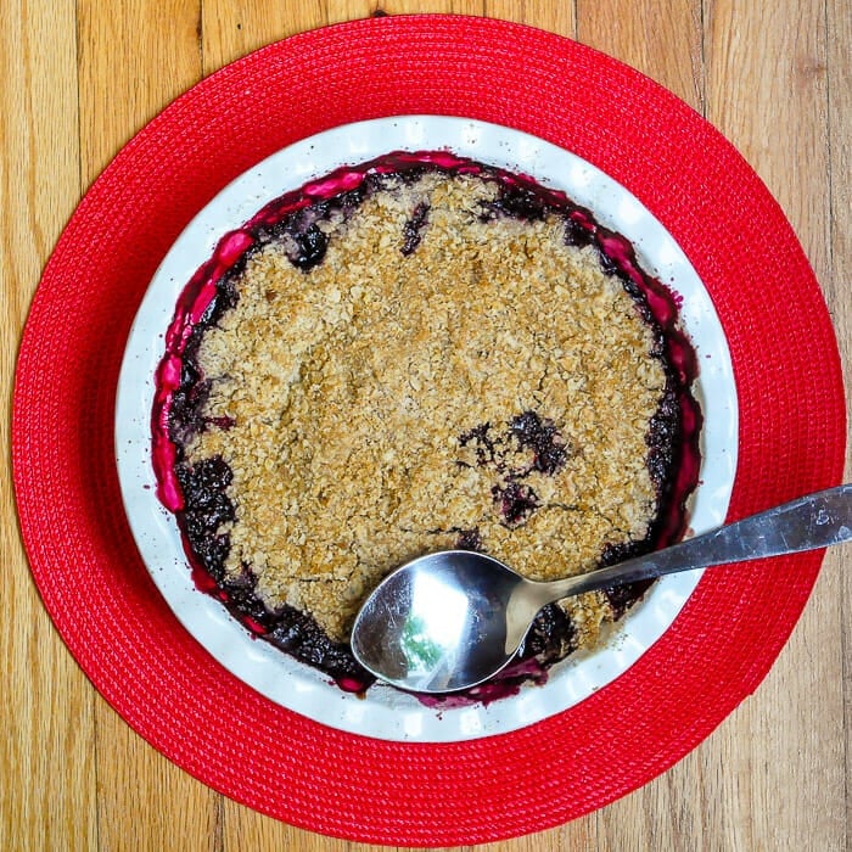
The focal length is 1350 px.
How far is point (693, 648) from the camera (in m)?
0.63
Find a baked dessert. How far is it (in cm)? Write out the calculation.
Position in the image: (420, 401)
Opposite edges: (157, 435), (693, 366)
Size in pixels = √((693 - 157)² + (435 - 366)²) = 540 px
Physical size ≈ 23.6 cm
Depth = focal length · physical size / size in pixels = 1350 · 23.6 / 540 = 59.0 cm
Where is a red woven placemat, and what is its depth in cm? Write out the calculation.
Position in the image: (85, 430)
Opposite edges: (237, 795), (603, 59)
Size in pixels = √((603 - 237)² + (795 - 59)²) = 822 px
Physical size ≈ 38.0 cm
Depth = focal length · physical size / size in pixels = 1350 · 38.0 / 822 = 62.4 cm
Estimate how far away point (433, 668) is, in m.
0.60
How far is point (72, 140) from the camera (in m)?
0.63
